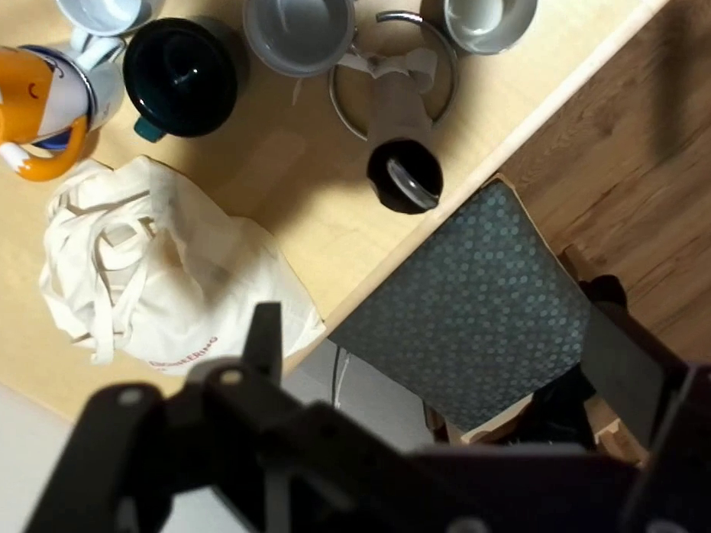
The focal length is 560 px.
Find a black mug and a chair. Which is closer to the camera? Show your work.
Black mug: at (179, 78), depth: about 53.5 cm
Chair: at (474, 312), depth: about 103.4 cm
Depths: 53.5 < 103.4
Closer: black mug
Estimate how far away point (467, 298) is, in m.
1.019
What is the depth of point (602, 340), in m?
0.150
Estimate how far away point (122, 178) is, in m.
0.617
